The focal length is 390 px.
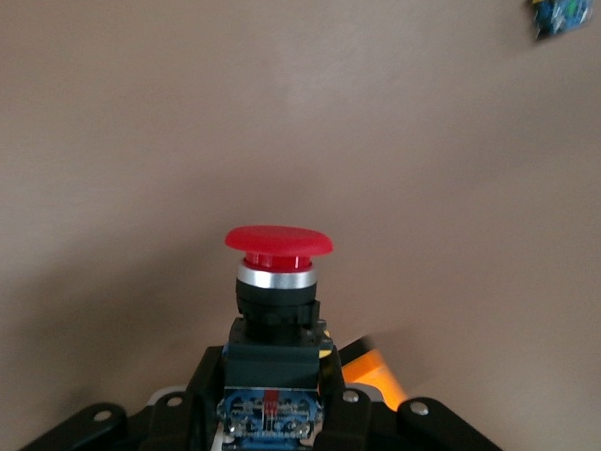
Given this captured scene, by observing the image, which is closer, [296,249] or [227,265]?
[296,249]

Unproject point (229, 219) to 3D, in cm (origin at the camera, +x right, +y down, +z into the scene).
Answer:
(-7.5, -0.6, 40.7)

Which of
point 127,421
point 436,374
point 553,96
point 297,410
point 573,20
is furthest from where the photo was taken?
point 436,374

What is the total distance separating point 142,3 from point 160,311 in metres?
0.31

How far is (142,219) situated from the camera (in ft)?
1.31

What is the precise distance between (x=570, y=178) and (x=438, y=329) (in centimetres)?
22.1

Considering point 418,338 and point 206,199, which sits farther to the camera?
point 418,338

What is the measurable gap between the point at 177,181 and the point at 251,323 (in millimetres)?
289

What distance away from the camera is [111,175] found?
15.24 inches

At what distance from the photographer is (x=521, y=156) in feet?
1.35

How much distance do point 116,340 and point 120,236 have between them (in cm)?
12.2

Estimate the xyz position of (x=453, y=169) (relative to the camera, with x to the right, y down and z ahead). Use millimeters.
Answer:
(162, -59, 411)

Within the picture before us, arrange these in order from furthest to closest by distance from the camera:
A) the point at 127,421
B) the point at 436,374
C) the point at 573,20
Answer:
the point at 436,374
the point at 573,20
the point at 127,421

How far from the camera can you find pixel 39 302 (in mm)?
412

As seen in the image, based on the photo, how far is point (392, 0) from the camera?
36.7 cm

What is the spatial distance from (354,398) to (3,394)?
1.629ft

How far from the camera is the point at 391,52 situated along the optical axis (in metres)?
0.38

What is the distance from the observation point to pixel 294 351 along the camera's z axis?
0.432ft

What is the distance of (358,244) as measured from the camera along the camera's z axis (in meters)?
0.42

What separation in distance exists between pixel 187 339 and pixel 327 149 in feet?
0.86

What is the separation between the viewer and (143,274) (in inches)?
16.29

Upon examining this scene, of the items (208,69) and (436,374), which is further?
(436,374)

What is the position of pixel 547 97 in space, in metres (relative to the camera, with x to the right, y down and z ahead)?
(0.256, -0.133, 0.400)
